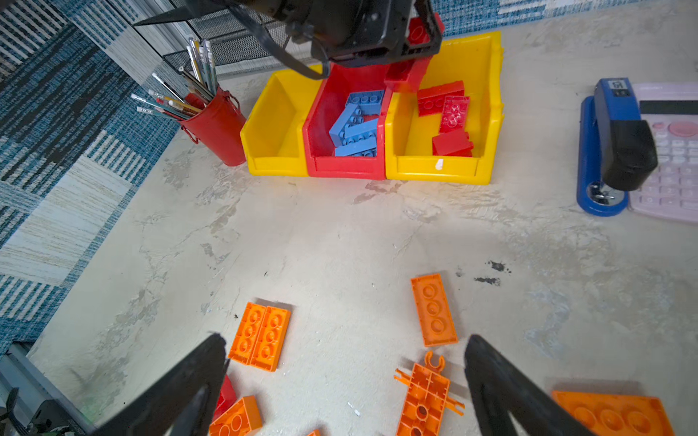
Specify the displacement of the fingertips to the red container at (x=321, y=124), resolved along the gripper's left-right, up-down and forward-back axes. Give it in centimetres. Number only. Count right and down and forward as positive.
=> -3.2, -3.3, 33.3
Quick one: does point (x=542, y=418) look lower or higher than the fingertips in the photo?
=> lower
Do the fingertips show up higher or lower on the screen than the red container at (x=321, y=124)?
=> lower
